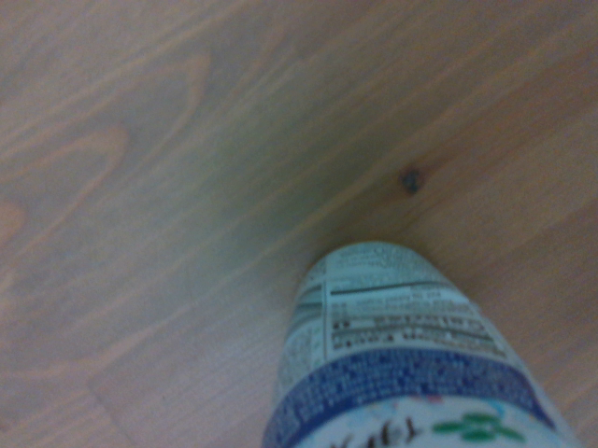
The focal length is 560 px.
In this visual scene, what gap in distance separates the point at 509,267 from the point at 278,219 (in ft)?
0.296

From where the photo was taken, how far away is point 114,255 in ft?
0.706

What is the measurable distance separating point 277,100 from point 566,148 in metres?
0.108

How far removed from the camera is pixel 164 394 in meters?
0.220

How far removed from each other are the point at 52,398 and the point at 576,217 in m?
0.211

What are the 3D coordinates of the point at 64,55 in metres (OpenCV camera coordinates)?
(-0.084, -0.058, 0.204)

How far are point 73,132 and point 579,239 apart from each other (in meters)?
0.193

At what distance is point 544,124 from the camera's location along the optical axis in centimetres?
20.9

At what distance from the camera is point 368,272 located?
7.20 inches

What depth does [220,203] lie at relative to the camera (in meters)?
0.213

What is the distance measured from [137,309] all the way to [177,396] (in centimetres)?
3.7

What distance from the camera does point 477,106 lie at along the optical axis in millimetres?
208

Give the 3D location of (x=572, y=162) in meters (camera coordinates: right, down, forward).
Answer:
(0.100, -0.021, 0.211)

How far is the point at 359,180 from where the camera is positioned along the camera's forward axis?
212mm

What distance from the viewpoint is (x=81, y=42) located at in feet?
0.665

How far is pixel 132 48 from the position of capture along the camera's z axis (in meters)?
0.203

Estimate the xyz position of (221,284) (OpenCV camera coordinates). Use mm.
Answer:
(-30, 25, 216)

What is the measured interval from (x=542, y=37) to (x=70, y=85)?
0.169 meters
